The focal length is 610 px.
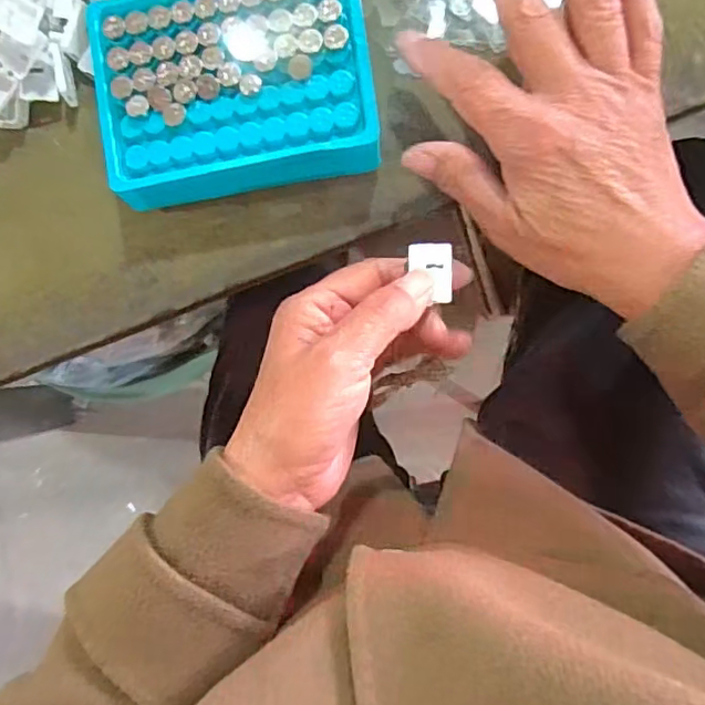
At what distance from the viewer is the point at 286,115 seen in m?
0.290

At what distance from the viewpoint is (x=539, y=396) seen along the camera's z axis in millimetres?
430

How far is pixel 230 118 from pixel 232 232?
58 millimetres

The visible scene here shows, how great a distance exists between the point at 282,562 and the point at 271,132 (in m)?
0.199

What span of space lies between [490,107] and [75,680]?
0.300m

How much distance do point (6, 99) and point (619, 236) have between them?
12.28 inches

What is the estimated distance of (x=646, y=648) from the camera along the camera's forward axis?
239mm

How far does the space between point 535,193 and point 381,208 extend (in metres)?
0.082

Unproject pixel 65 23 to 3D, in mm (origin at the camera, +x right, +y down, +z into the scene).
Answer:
(-148, -169, 311)

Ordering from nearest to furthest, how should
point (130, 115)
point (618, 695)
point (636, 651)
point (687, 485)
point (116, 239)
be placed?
point (618, 695) < point (636, 651) < point (130, 115) < point (116, 239) < point (687, 485)

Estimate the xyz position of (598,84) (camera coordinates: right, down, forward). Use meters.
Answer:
(0.102, -0.111, 0.261)

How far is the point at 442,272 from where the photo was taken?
0.280 metres

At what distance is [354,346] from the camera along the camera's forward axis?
0.842 feet

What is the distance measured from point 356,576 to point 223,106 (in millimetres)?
220

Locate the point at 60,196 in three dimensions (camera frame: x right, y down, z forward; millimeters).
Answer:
(-158, -84, 326)

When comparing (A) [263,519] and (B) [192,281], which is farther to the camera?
(B) [192,281]

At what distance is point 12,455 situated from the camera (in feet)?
3.441

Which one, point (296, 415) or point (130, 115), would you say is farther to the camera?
point (130, 115)

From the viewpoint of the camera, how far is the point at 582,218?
263mm

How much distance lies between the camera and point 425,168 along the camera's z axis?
0.286 meters

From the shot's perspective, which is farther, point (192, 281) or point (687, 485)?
point (687, 485)

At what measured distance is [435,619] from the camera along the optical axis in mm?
220

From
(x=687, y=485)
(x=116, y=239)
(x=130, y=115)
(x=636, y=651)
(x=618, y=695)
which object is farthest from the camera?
(x=687, y=485)
